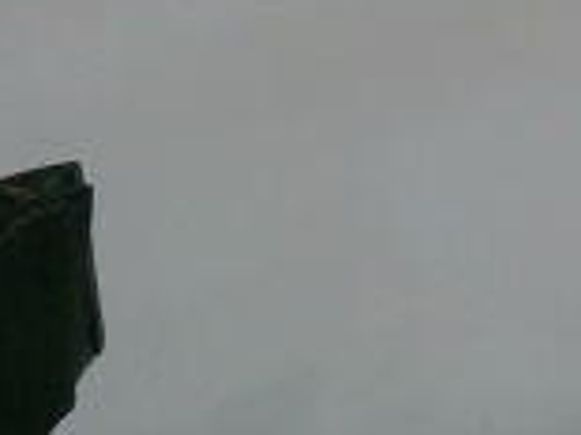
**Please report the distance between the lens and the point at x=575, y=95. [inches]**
Its depth is about 11 inches.

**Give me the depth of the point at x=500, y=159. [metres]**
I'd estimate 0.26 metres.

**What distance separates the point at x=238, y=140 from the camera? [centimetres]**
Maybe 28 centimetres.

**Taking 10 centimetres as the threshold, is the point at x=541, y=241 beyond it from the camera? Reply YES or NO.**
YES

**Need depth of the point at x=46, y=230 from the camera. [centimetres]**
8 centimetres or so.

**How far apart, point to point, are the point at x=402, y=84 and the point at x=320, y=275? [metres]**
The distance is about 0.09 metres.

